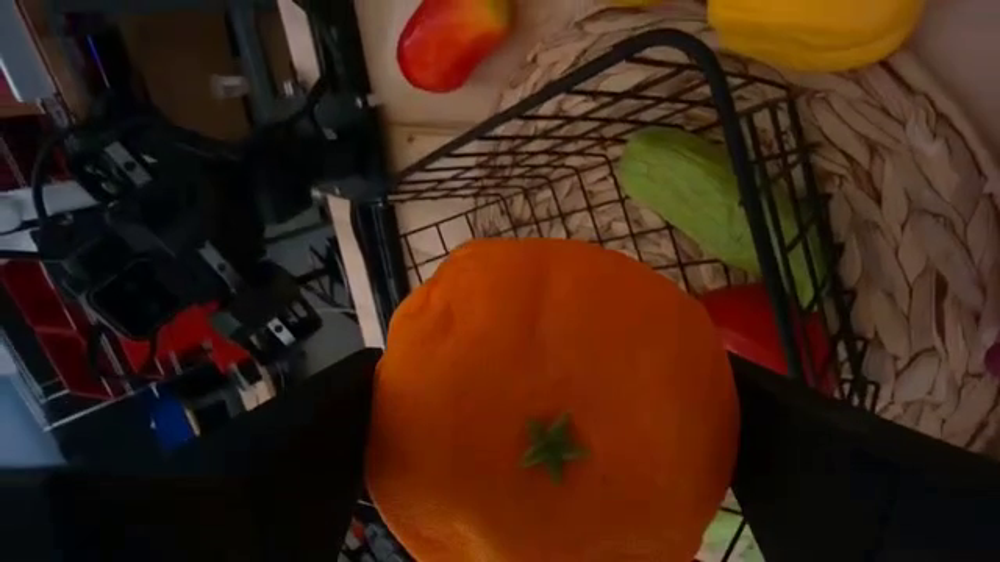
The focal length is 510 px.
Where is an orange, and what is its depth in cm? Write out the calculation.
Position in the image: (553, 436)
Opposite edges: (375, 400), (736, 400)
Size in the image = 736 - 375 = 361 px
Real size: about 6.0 cm
Distance from the camera = focal length * real size / size in the image = 510 * 6.0 / 361 = 8.5 cm
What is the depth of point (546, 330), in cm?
8.1
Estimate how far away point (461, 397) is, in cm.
7.9
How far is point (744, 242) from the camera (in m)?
0.244
